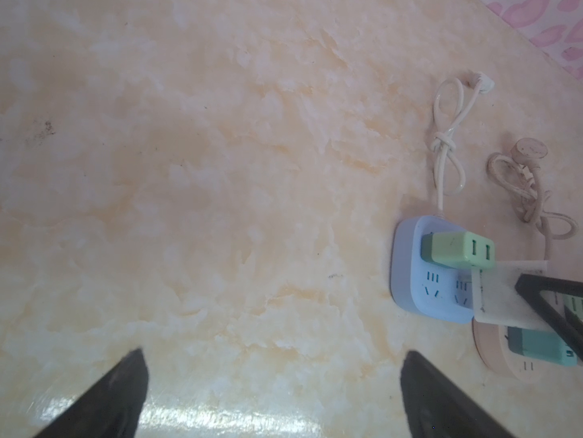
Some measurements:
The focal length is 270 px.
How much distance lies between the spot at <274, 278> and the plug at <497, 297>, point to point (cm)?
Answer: About 20.6 cm
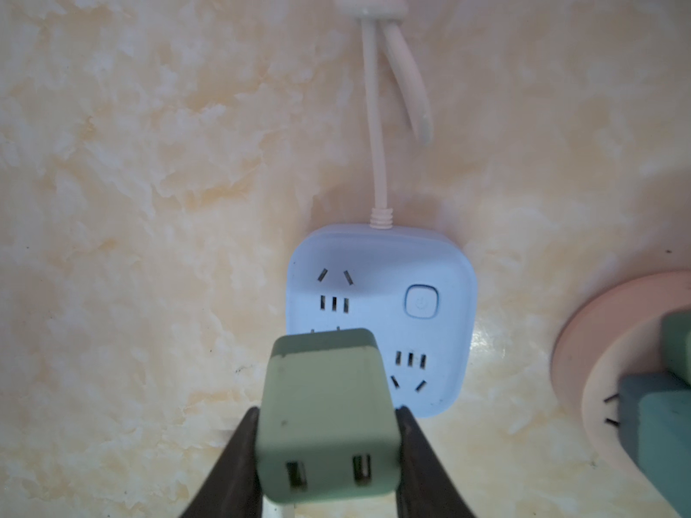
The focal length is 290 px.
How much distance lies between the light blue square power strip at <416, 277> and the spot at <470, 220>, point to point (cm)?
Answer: About 4.7 cm
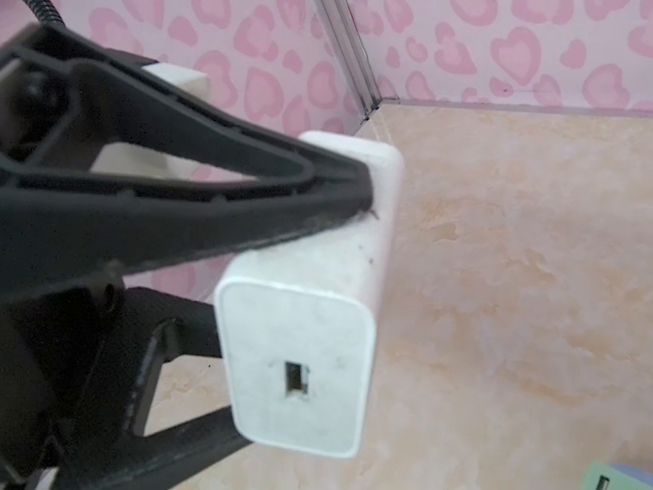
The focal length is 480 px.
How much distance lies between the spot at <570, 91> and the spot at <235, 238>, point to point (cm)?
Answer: About 64.9 cm
